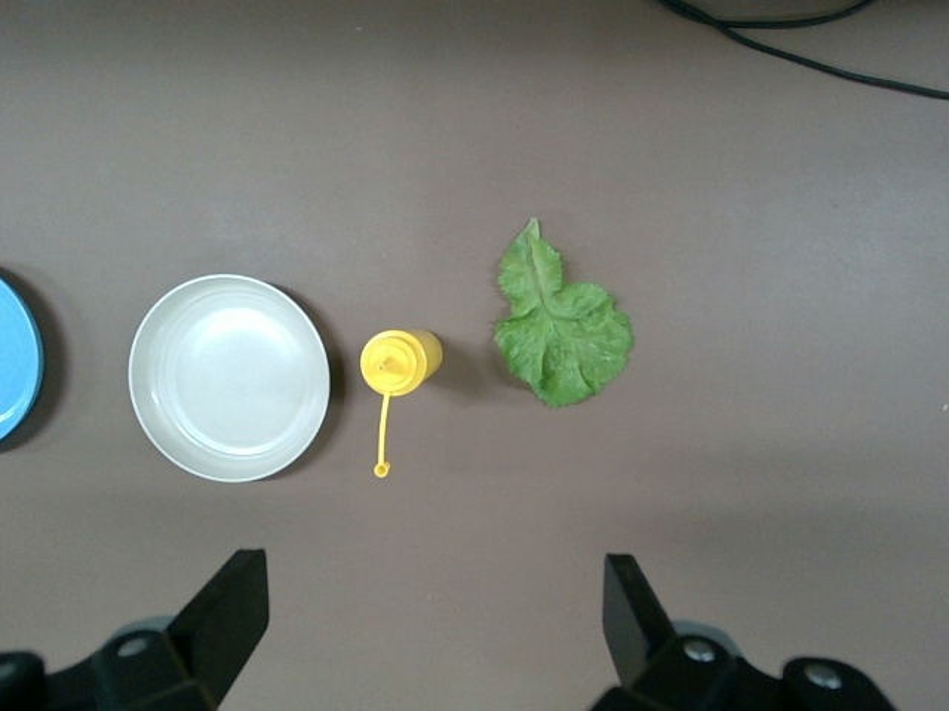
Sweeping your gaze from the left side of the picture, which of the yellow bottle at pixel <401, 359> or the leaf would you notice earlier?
the yellow bottle
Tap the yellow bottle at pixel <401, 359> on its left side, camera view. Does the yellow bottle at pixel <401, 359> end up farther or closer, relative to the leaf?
closer
